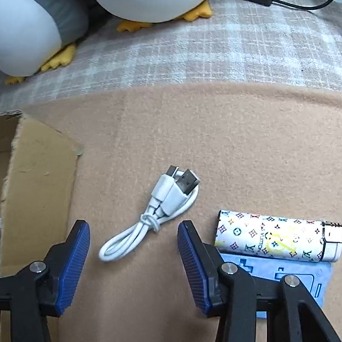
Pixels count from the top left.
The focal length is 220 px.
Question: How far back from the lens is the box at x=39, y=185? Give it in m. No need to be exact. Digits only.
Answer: 0.13

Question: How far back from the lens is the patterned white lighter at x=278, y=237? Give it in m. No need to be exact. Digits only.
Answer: 0.11

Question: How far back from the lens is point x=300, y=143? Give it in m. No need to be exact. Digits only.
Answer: 0.13

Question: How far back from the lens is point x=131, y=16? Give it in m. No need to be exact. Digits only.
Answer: 0.17

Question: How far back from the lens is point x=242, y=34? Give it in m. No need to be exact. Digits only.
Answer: 0.16

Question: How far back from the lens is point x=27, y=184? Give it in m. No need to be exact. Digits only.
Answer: 0.12

